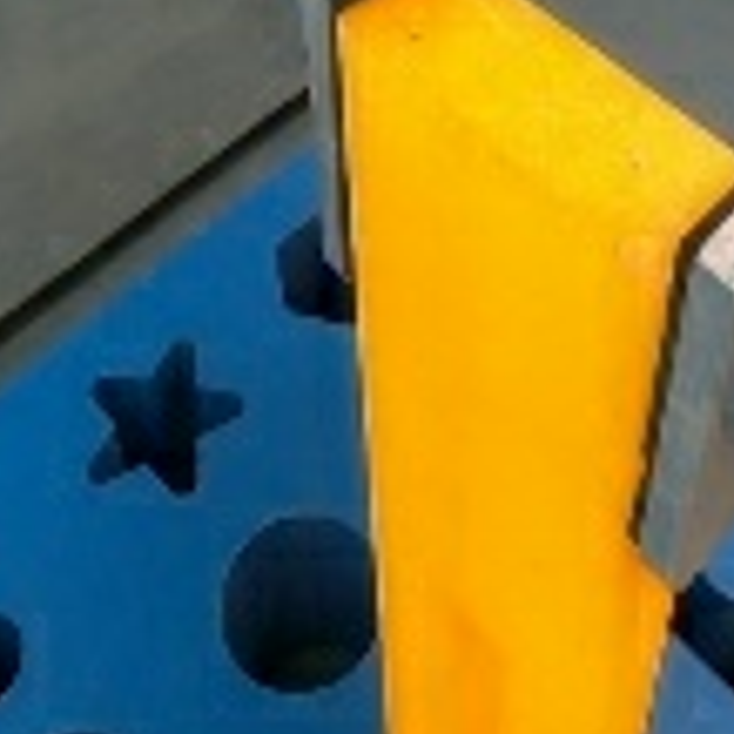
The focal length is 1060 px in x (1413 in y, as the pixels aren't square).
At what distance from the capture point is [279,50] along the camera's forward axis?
46.0cm

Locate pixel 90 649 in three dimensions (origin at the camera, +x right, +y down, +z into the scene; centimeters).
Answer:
(-6.9, 5.4, 26.6)

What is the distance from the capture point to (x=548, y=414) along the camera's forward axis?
0.439ft

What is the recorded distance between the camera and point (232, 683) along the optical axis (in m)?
0.259

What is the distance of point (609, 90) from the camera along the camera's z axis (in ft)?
0.418

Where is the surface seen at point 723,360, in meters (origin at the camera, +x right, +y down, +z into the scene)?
(0.037, -0.001, 0.107)

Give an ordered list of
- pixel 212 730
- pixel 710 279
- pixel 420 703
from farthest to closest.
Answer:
1. pixel 212 730
2. pixel 420 703
3. pixel 710 279

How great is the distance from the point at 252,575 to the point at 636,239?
0.192 m

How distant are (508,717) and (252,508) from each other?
0.122 meters

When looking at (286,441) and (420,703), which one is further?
(286,441)

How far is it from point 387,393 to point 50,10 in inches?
11.55

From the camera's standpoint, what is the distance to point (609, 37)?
48.3cm

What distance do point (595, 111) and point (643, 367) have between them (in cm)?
2.4

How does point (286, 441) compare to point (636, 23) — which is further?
point (636, 23)

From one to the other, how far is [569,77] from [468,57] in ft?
0.041

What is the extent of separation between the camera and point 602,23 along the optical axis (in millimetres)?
488

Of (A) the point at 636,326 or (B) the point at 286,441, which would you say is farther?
(B) the point at 286,441

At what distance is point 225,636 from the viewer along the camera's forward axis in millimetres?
270

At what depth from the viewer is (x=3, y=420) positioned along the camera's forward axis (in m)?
0.310

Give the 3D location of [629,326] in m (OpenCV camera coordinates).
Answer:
(0.029, -0.003, 0.116)

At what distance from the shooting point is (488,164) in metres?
0.125

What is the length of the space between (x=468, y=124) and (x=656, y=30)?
0.388 metres

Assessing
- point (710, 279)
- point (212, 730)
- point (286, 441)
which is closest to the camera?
point (710, 279)
